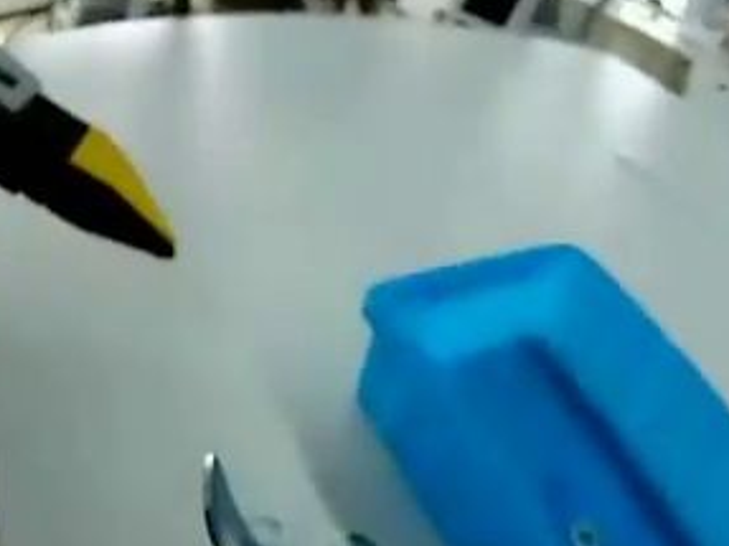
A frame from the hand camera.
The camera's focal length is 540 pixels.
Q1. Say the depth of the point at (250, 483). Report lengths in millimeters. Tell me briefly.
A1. 178 mm, roughly.

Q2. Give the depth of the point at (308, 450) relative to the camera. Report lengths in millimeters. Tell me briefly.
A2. 195 mm.

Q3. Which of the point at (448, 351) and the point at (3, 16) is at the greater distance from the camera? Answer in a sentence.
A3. The point at (3, 16) is further away.

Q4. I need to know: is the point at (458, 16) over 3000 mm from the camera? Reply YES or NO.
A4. NO

